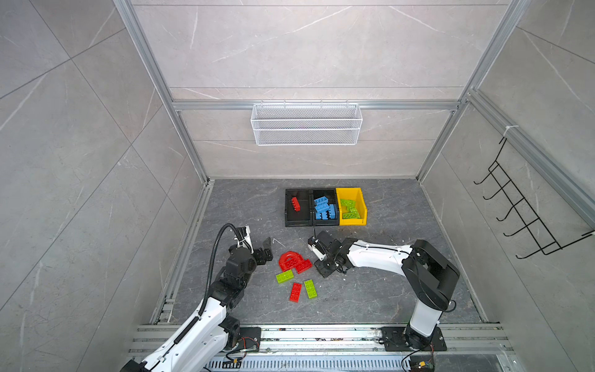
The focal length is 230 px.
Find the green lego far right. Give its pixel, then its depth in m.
(348, 204), 1.094 m
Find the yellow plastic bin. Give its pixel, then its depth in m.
(352, 205), 1.106 m
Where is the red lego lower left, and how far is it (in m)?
(296, 291), 0.837 m
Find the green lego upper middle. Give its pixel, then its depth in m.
(352, 213), 1.055 m
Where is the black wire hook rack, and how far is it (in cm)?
(548, 244), 59.0 cm
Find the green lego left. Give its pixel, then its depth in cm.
(285, 276), 87.3 cm
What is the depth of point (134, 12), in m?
0.711
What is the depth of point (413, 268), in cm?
47.0
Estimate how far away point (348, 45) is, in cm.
77.7
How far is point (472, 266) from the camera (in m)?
0.921
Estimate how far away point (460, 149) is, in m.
0.972
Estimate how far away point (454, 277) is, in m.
0.496
